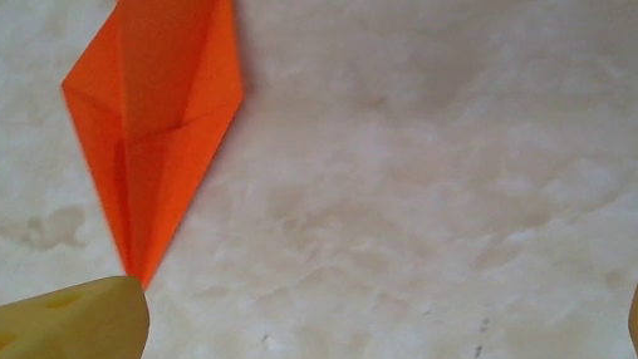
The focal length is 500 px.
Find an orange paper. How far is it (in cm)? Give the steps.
Pixel: (153, 91)
Opposite edges: (66, 75), (215, 149)
Span in the image = √((215 − 66)² + (149 − 75)²) = 166 px
Real span ≈ 10.3 cm
Depth = focal length × real span / span in the image = 500 × 10.3 / 166 = 31.0 cm
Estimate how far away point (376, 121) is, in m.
0.310
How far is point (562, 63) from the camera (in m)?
0.308
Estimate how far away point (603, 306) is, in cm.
26.5
